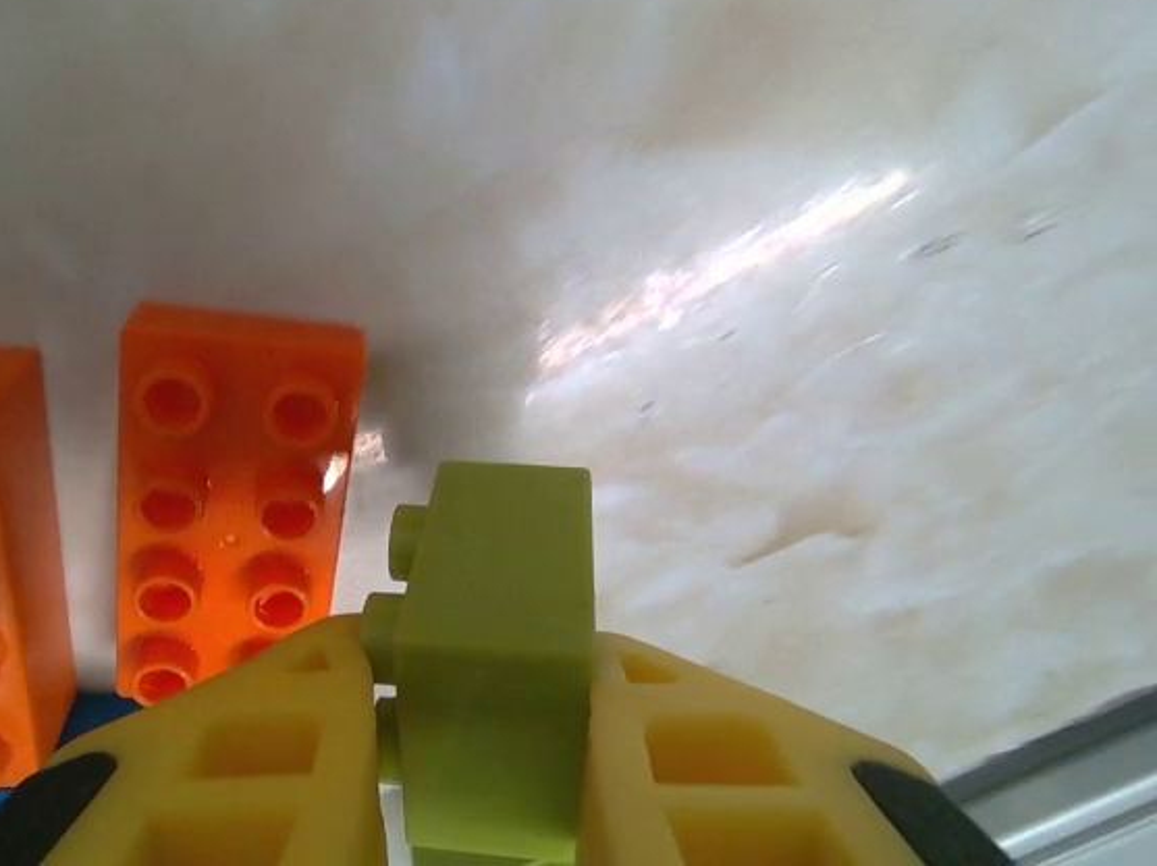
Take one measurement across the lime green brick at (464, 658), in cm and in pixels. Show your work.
Real span ~ 1.9 cm
Endpoints: (392, 654), (591, 667)
Span in pixels = sqrt((591 - 392)**2 + (667 - 654)**2) = 199 px
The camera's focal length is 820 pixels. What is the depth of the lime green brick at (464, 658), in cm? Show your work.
Distance from the camera = focal length * real span / span in pixels = 820 * 1.9 / 199 = 7.8 cm
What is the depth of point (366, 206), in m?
0.111
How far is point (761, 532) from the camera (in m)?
0.144
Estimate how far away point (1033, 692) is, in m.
0.173
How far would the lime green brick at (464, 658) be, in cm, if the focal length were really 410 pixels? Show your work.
Distance from the camera = focal length * real span / span in pixels = 410 * 1.9 / 199 = 3.9 cm
